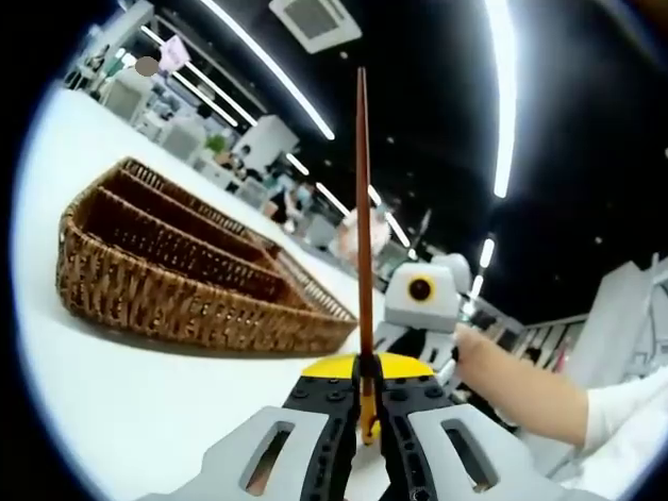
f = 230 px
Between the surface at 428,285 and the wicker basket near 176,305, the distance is 0.204 m.
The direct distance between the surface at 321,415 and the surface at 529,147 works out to 2.584 m.
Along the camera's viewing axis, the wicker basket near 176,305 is 0.112 m out.
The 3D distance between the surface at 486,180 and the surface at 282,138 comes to 3.448 m.
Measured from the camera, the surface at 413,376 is 0.075 m away.
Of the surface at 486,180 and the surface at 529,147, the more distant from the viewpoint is the surface at 486,180.
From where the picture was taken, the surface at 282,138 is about 3.748 m away.
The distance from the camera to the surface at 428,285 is 0.194 m.
